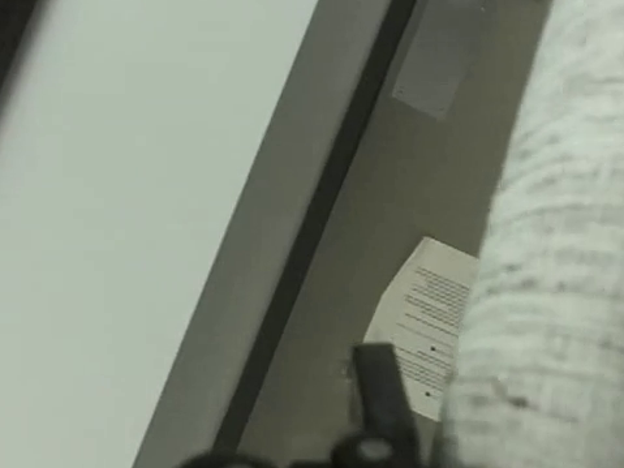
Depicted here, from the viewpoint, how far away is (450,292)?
5.480 feet

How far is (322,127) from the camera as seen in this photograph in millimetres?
1495

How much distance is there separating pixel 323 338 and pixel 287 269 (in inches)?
7.72

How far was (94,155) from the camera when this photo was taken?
1.252m

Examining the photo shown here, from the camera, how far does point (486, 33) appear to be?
1.734 meters

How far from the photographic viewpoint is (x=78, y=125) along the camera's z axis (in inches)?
49.24

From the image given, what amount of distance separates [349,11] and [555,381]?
136.4 cm

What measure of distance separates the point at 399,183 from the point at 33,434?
0.788 meters

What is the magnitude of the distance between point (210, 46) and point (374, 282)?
580 mm

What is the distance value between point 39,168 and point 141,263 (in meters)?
0.181

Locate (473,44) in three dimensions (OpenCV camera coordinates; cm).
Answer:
(28.5, -33.4, 173.3)

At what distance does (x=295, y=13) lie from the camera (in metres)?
1.314

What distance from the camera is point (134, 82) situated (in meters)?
1.265

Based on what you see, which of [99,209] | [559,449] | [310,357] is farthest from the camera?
[310,357]

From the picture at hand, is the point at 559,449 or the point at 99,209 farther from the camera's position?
the point at 99,209

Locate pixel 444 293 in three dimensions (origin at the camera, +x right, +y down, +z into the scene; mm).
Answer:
(230, 105, 1670)

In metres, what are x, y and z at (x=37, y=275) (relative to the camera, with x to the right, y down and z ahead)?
(-0.360, 0.055, 1.235)

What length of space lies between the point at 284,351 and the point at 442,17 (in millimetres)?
658

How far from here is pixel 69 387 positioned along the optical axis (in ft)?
4.062

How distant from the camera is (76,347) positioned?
1.240 m

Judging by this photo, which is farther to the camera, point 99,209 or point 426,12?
point 426,12

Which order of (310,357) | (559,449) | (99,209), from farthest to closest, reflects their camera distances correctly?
(310,357), (99,209), (559,449)
